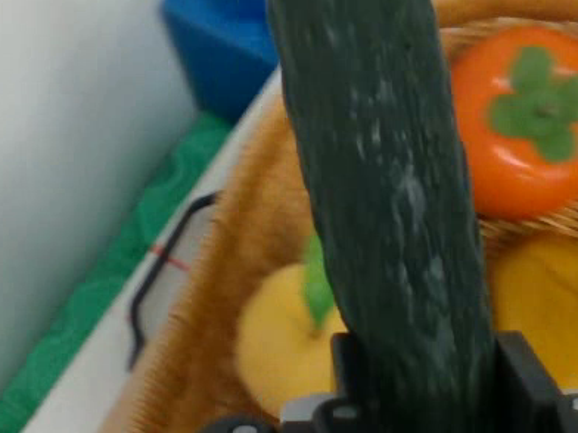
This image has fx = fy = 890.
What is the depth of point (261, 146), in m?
0.414
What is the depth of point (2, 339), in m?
0.675
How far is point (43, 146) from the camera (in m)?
0.615
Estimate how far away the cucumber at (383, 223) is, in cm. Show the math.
Physical span ≈ 3.0 cm
Edge pixels: (319, 236), (473, 206)
Span in the image = sqrt((473 - 319)^2 + (236 - 206)^2) = 157 px
Distance from the camera = focal length * physical span / span in the image = 890 * 3.0 / 157 = 17.0 cm
